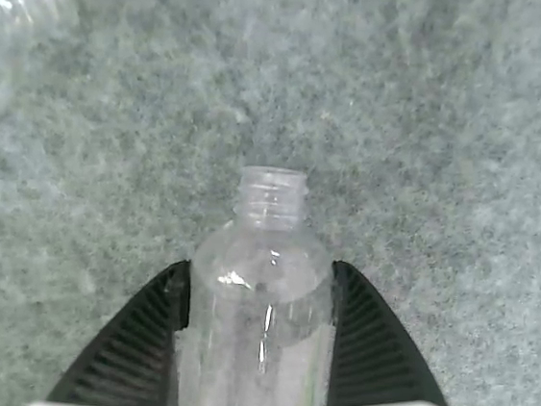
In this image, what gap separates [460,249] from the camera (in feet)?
0.530

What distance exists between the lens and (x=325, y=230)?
0.498 feet

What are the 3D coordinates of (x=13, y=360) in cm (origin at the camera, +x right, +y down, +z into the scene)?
(-8.6, 5.3, 14.7)

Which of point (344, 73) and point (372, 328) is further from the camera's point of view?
point (344, 73)

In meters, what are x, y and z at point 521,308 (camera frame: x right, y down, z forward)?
(0.101, 0.042, 0.173)

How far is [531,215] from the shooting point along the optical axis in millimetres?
162

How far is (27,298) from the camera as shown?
0.142 metres

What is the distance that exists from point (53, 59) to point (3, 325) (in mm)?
87

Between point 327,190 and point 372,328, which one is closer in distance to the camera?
point 372,328

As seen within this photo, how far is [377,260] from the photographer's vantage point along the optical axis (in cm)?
15.9

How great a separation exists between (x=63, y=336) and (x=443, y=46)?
15.9 cm

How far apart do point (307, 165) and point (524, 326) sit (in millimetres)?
114

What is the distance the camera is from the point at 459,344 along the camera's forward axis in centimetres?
17.3

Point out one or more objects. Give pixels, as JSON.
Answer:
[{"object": "bottle", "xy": [264, 323]}]

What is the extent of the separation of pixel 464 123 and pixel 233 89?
81mm

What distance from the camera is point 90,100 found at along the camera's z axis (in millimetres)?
131

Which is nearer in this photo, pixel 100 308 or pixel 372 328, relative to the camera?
pixel 372 328

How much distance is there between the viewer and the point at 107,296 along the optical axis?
146 millimetres
